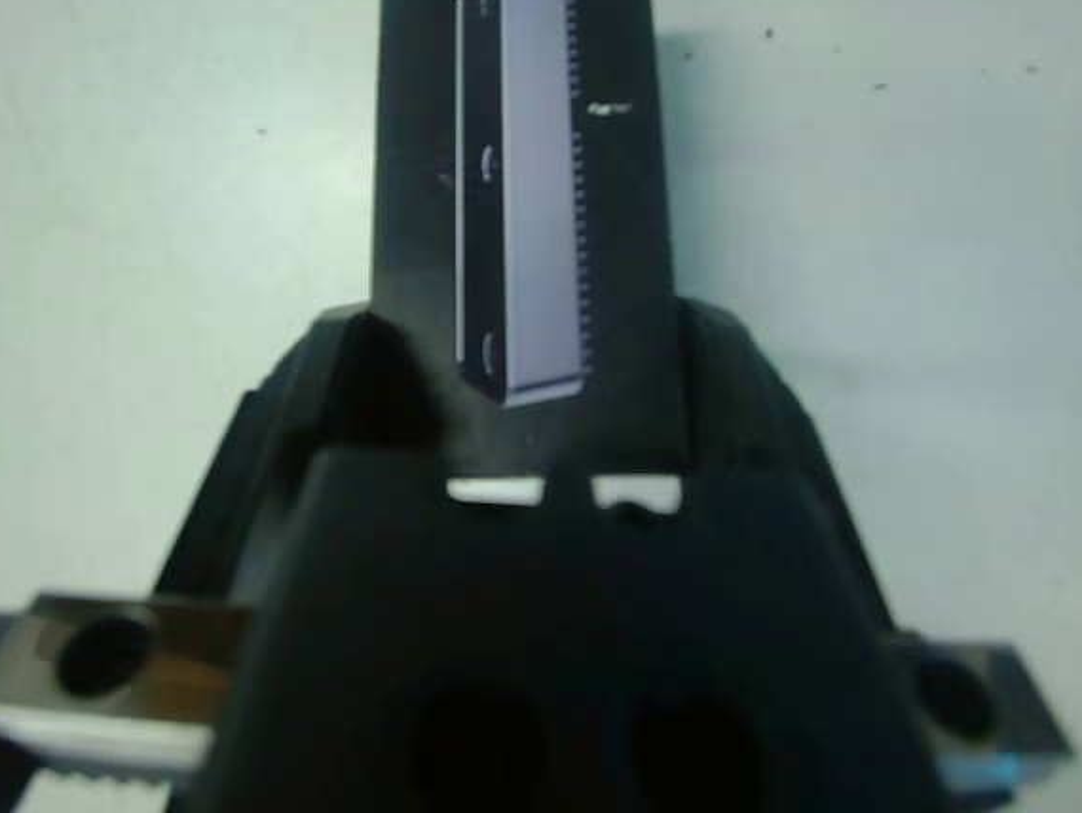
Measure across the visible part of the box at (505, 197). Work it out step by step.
Real size ~ 5.4 cm
Endpoints: (376, 208), (663, 184)
Size in pixels = sqrt((663 - 376)**2 + (208 - 184)**2) = 288 px
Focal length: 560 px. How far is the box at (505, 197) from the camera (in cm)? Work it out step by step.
Depth = focal length * real size / size in pixels = 560 * 5.4 / 288 = 10.5 cm
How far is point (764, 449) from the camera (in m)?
0.07
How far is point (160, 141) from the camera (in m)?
0.18
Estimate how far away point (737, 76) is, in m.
0.15
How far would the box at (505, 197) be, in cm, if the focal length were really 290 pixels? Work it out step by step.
Depth = focal length * real size / size in pixels = 290 * 5.4 / 288 = 5.4 cm
